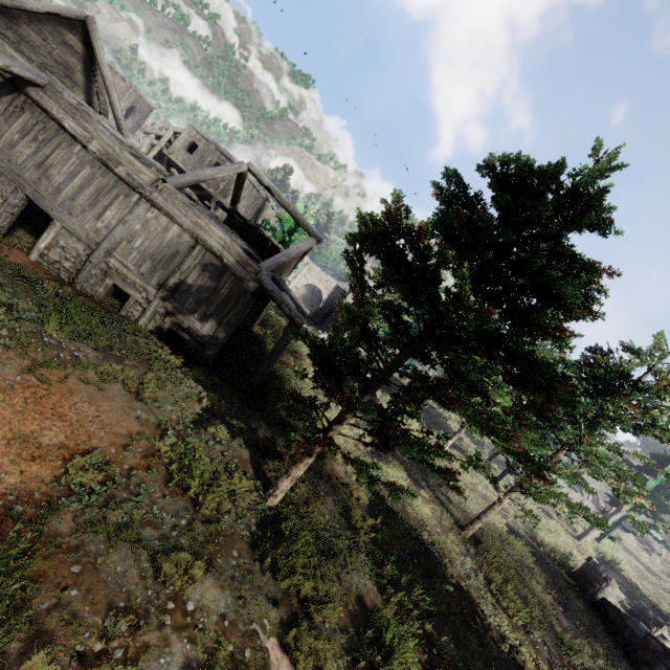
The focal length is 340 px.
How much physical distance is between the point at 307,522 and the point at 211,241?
372 inches

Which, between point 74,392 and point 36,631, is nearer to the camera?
point 36,631

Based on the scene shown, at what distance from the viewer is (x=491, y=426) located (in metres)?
5.45

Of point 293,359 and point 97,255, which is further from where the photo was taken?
point 293,359

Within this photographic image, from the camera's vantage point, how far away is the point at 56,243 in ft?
37.6

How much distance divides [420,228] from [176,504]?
23.1 ft

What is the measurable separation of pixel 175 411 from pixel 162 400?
18.7 inches

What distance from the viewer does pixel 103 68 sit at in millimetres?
15867

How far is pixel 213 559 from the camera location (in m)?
6.18

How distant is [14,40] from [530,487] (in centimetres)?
2621

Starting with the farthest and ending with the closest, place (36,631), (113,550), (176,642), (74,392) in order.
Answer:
(74,392)
(113,550)
(176,642)
(36,631)

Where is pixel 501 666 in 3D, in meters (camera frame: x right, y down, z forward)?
(4.49, 8.92, 9.02)

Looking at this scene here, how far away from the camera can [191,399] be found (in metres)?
9.64

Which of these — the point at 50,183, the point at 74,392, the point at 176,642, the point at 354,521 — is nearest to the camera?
the point at 176,642

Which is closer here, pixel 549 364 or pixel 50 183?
pixel 549 364

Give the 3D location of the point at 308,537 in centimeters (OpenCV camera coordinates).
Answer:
(-60, 458, 757)

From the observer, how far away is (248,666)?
5133mm

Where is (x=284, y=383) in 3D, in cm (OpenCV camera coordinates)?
(-225, 216, 1488)

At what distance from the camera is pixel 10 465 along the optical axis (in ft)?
17.8

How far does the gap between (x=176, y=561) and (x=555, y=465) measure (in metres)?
14.5

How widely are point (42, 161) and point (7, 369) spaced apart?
28.6 feet

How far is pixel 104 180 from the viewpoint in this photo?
11.4 metres

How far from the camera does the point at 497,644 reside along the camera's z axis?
31.4ft
